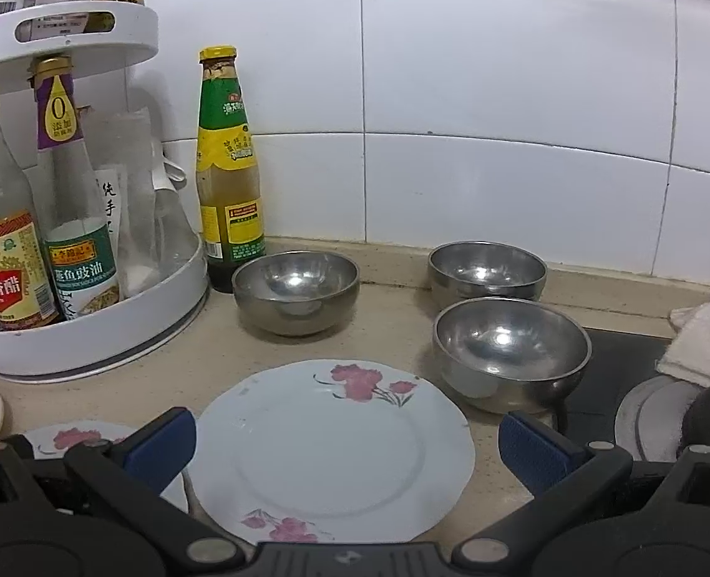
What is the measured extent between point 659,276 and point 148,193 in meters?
0.531

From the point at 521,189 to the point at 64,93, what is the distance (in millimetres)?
431

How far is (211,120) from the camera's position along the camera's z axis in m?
0.430

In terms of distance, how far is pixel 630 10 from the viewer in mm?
334

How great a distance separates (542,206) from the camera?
0.445 metres

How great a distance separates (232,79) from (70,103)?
17.5 cm

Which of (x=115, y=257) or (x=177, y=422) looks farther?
(x=115, y=257)

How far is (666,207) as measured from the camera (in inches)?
15.73

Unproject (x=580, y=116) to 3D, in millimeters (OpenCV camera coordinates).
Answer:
(221, -170, 397)

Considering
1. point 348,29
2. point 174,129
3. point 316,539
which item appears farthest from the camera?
point 174,129

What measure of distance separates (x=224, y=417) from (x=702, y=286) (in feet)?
1.623

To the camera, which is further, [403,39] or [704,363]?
[403,39]

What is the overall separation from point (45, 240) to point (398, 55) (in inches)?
14.73

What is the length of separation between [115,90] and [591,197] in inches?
23.77

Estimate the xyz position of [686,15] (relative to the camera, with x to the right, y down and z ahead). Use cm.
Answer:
(32.9, -27.5, 31.2)

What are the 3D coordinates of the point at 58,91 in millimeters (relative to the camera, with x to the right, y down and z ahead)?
(-232, -158, 288)

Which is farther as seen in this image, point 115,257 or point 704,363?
point 115,257

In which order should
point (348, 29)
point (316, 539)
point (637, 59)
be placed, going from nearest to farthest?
1. point (316, 539)
2. point (637, 59)
3. point (348, 29)

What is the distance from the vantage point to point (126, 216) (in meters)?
0.412

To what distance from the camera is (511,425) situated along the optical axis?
0.411 ft

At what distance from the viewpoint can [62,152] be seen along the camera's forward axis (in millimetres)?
308

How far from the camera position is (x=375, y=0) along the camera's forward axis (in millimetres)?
408

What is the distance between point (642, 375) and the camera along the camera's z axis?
0.332 meters
